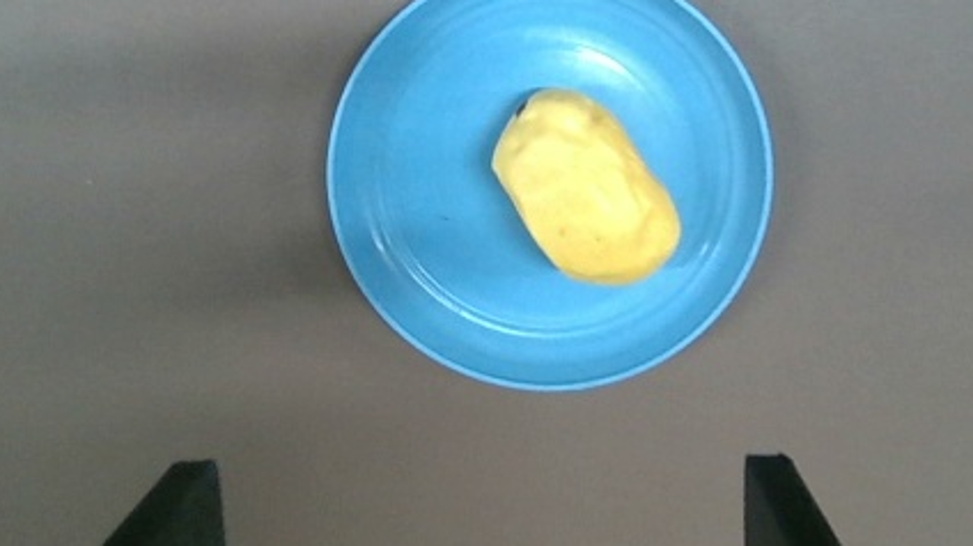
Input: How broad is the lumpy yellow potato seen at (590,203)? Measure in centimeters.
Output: ~5.6 cm.
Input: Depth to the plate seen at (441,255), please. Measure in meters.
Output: ~0.415 m.
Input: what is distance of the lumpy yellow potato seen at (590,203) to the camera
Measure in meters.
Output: ~0.358 m.
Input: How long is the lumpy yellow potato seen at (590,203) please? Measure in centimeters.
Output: ~8.7 cm.
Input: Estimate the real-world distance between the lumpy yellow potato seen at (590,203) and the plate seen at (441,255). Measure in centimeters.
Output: ~9.2 cm.
